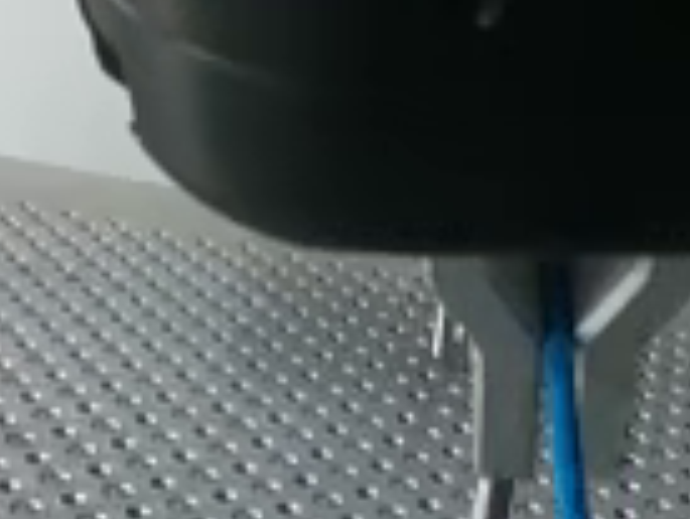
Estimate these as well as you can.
When the surface at 214,506 and the surface at 57,193 are compared by camera distance, the farther is the surface at 57,193.
In this photo, of the surface at 420,486 and the surface at 163,269, the more distant one is the surface at 163,269.
The surface at 47,193 sits 28.5 in from the camera.
Measured from the camera, the surface at 27,415 is 20.0 in away.
